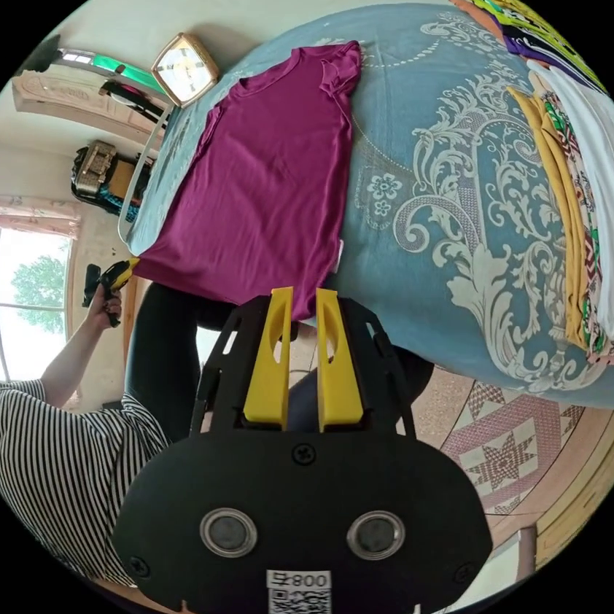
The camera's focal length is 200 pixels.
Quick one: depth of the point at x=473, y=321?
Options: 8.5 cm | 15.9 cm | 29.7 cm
15.9 cm
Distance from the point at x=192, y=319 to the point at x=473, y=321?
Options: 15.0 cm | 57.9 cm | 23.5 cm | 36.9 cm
57.9 cm
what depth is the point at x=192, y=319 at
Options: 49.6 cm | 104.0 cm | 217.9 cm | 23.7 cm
49.6 cm
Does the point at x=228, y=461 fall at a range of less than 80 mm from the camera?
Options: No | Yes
Yes
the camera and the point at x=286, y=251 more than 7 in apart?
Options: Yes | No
Yes
